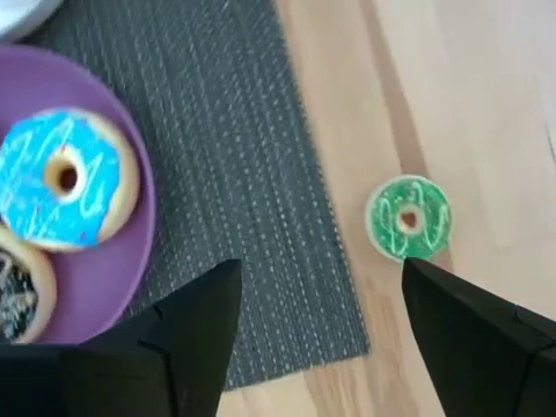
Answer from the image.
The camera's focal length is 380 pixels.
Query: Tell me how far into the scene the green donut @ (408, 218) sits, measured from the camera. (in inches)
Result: About 8.1 in.
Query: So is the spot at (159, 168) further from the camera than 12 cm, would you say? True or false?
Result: True.
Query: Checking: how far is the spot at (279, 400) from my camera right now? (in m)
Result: About 0.224 m.
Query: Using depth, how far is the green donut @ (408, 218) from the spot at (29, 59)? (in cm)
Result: About 24.8 cm.
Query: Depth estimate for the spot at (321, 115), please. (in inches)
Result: About 9.2 in.
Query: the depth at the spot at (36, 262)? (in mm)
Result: About 215 mm.
